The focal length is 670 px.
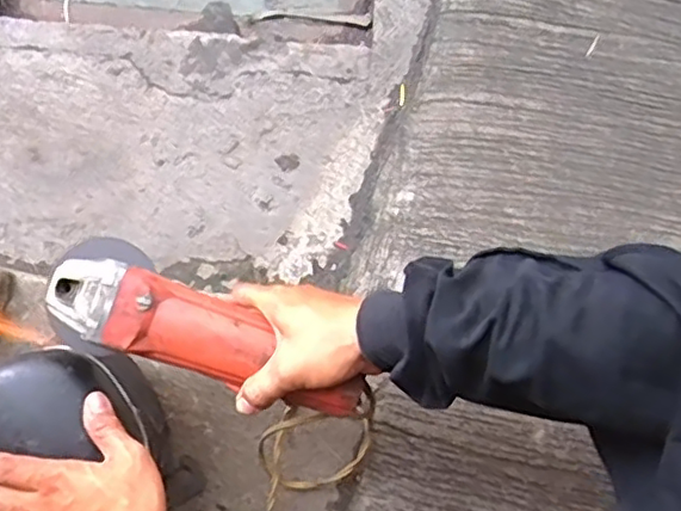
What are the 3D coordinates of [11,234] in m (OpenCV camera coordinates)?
(-0.429, -0.027, 0.851)

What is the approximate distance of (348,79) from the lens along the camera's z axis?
870mm

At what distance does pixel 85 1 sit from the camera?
0.925m

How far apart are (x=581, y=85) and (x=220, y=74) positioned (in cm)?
45.6

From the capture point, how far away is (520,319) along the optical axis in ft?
1.395

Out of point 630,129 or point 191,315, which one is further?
point 630,129

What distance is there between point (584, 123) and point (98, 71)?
0.623 m

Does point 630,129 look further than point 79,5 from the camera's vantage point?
No

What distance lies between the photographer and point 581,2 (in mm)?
859

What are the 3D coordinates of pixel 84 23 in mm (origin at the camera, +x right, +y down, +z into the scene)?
(-365, -330, 924)

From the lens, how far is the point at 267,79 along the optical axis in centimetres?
87.1

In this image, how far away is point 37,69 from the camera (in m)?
0.872

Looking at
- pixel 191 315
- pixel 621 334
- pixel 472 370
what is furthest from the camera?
pixel 191 315

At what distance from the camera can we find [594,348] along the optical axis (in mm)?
397

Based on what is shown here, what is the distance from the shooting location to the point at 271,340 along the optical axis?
0.511m

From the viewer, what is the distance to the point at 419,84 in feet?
2.834

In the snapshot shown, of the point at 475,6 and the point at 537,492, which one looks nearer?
the point at 537,492

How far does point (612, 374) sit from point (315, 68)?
597 millimetres

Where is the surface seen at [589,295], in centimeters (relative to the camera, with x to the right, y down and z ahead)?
(15.1, 2.4, 42.0)

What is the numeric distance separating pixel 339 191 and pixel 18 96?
1.474 ft

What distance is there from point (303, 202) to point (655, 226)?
41.0cm

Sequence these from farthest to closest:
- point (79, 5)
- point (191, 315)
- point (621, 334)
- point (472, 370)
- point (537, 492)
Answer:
point (79, 5), point (537, 492), point (191, 315), point (472, 370), point (621, 334)

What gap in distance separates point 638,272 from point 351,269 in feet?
1.496
